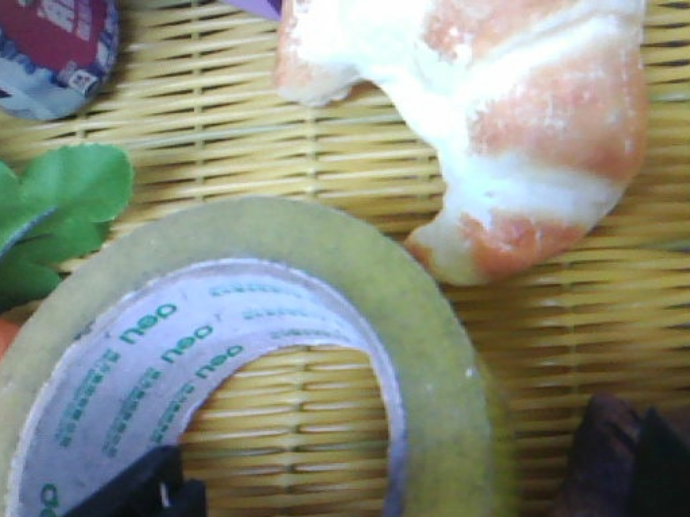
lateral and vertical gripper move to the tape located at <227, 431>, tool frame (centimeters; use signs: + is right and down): (-5.2, 2.8)
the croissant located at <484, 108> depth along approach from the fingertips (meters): 0.061
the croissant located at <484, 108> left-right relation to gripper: right
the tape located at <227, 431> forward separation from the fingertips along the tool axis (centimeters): 6.5
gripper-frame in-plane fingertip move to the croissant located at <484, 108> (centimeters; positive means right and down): (1.6, -6.0)
